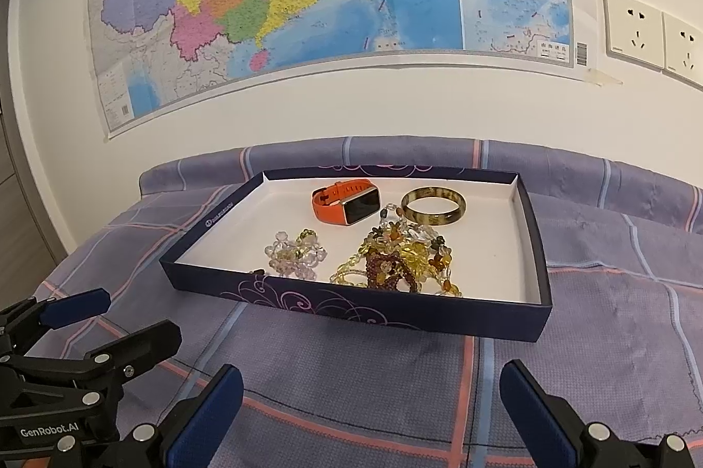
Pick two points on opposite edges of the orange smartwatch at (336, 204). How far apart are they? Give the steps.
Real span ≈ 6.3 cm
Edges: (312, 208), (379, 198)
Apparent span = √((379 - 312)² + (208 - 198)²) = 68 px
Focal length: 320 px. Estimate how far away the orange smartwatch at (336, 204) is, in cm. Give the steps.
Distance = focal length · real span / apparent span = 320 · 6.3 / 68 = 29.6 cm
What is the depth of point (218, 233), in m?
0.296
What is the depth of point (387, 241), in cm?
23.7
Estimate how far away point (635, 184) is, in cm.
27.9
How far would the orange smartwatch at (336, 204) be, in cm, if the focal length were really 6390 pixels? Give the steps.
Distance = focal length · real span / apparent span = 6390 · 6.3 / 68 = 592.0 cm
